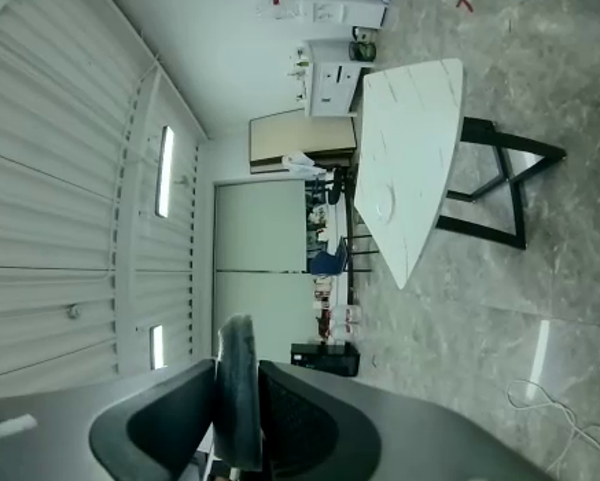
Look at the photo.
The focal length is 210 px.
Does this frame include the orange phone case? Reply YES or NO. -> NO
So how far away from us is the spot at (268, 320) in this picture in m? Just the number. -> 3.82
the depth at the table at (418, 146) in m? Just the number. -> 0.65
